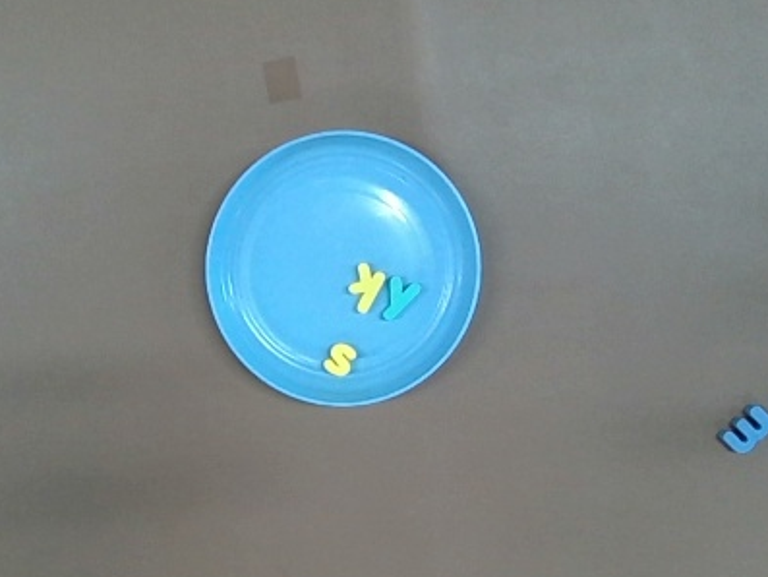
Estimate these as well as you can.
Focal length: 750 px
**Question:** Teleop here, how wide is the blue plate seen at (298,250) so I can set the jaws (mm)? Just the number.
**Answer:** 197

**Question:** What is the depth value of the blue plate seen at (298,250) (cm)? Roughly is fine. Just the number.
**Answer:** 55

